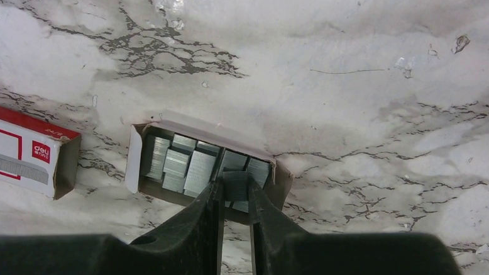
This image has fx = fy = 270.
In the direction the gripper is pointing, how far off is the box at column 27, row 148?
0.7 cm
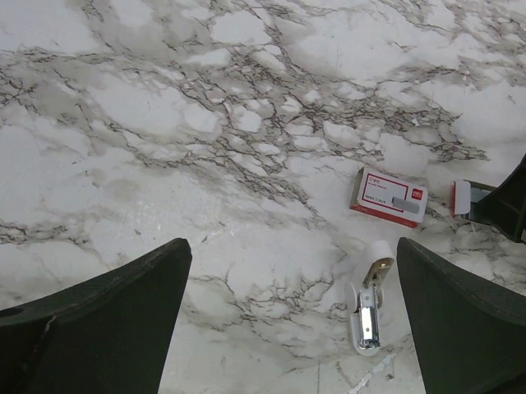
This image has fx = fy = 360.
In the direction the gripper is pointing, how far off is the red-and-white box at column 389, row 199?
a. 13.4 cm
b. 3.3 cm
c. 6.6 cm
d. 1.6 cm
a
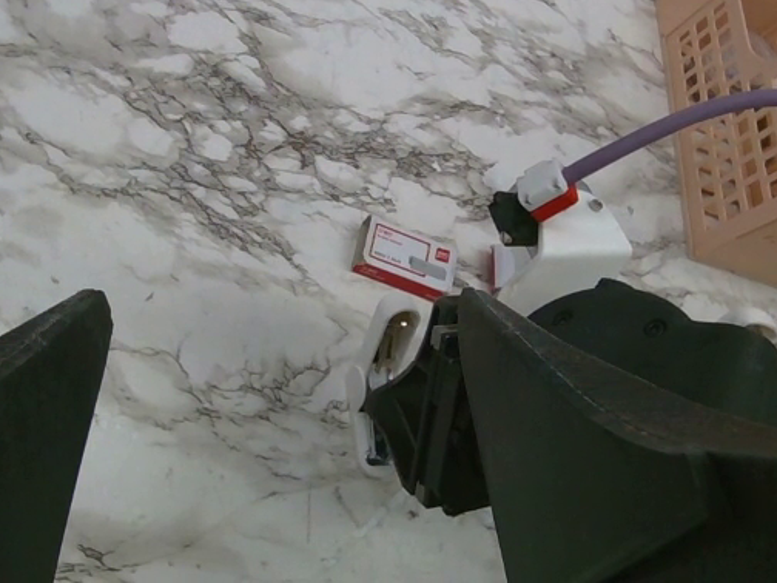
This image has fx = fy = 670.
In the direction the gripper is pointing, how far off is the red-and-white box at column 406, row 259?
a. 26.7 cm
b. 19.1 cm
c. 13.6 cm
b
